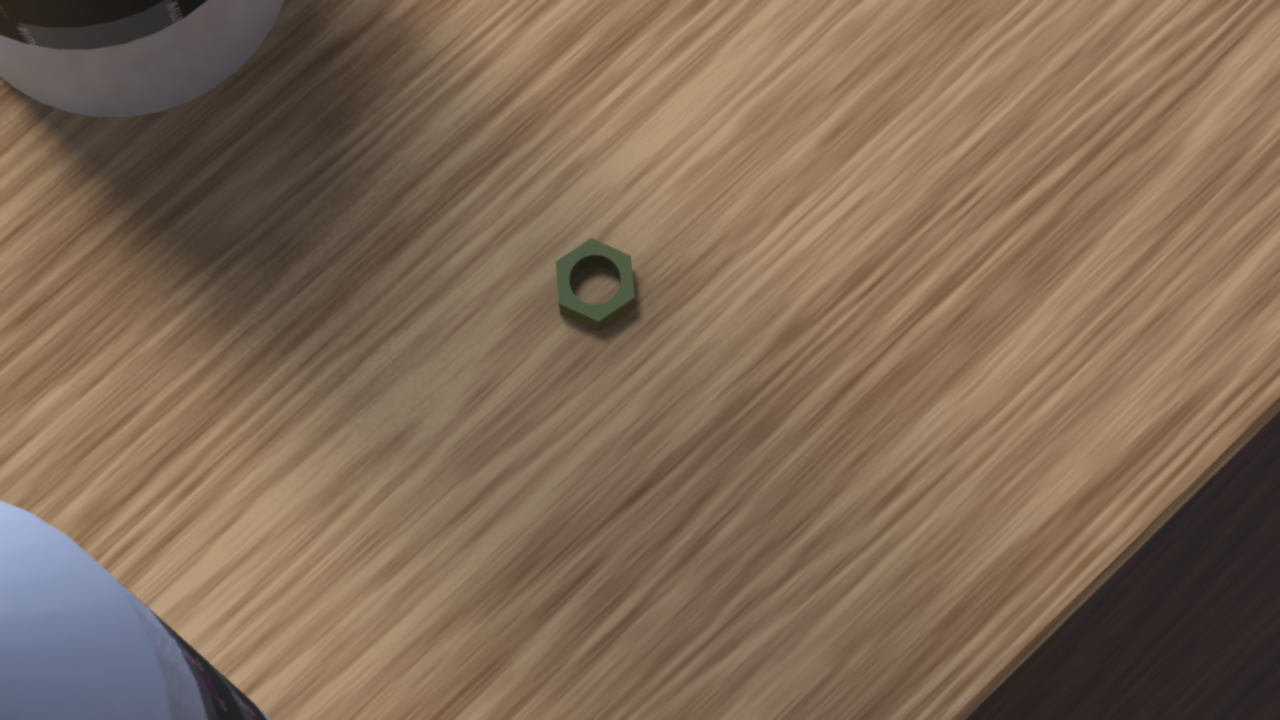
Operator: Q: distance between the surface at (195,652) and the nut at (588,259) in meters?
Robot: That's roughly 0.161 m.
Operator: Could you work out the distance between the surface at (224,35) and the surface at (179,623) in meters?
Robot: About 0.124 m, straight-line.
Operator: Tell me the distance from the viewpoint to the nut at (588,259). (Unit: meters)
Robot: Maybe 0.554 m.
